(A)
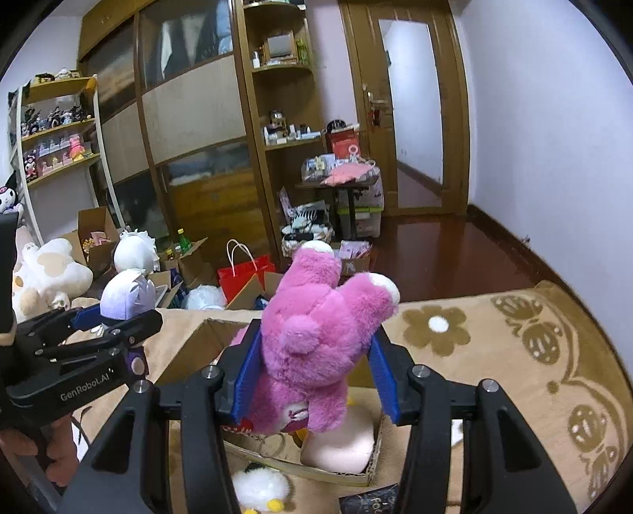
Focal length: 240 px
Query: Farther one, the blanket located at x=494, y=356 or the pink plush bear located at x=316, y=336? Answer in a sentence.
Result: Between the blanket located at x=494, y=356 and the pink plush bear located at x=316, y=336, the greater distance from the camera belongs to the blanket.
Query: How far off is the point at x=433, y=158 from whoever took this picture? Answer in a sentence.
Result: Seen from the camera, the point at x=433, y=158 lies at a depth of 1646 millimetres.
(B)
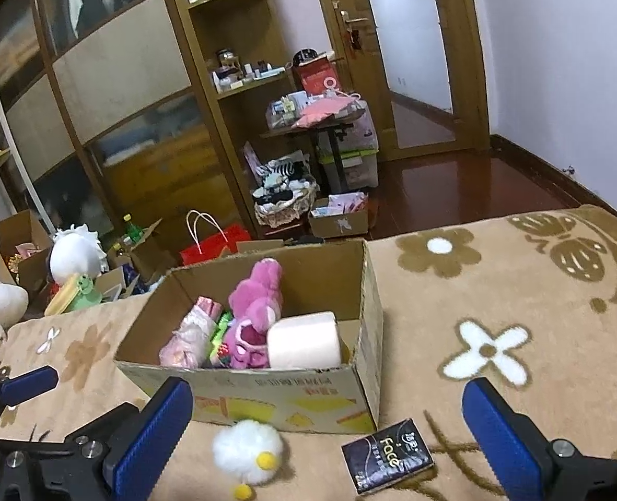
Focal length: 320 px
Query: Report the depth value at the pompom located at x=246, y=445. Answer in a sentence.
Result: Measured from the camera, the pompom located at x=246, y=445 is 223 millimetres away.
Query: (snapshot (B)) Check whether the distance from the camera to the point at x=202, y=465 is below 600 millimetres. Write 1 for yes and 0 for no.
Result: 1
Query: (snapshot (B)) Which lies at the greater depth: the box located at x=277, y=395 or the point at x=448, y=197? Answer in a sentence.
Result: For the box located at x=277, y=395 versus the point at x=448, y=197, the deeper object is the point at x=448, y=197.
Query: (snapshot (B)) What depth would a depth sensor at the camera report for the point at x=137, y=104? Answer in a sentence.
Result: From where the picture was taken, the point at x=137, y=104 is about 1137 millimetres away.
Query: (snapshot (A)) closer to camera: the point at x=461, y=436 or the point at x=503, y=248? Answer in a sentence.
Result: Of the point at x=461, y=436 and the point at x=503, y=248, the camera is closer to the point at x=461, y=436.
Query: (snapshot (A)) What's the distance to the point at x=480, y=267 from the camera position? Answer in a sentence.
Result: The scene depth at the point at x=480, y=267 is 1222 millimetres.
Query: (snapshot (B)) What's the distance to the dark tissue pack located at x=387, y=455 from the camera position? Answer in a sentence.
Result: Relative to the camera, the dark tissue pack located at x=387, y=455 sits at a depth of 204 millimetres.
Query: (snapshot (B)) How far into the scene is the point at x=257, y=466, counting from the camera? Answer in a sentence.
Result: Measured from the camera, the point at x=257, y=466 is 211 millimetres away.
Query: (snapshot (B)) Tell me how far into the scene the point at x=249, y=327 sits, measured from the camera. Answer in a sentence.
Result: The estimated depth of the point at x=249, y=327 from the camera is 255 millimetres.
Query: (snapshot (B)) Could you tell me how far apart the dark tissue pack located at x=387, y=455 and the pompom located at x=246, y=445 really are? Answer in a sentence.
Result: The distance separating the dark tissue pack located at x=387, y=455 and the pompom located at x=246, y=445 is roughly 114 millimetres.
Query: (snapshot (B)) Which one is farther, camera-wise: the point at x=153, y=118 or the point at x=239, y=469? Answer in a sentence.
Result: From the camera's viewpoint, the farther of the point at x=153, y=118 and the point at x=239, y=469 is the point at x=153, y=118.
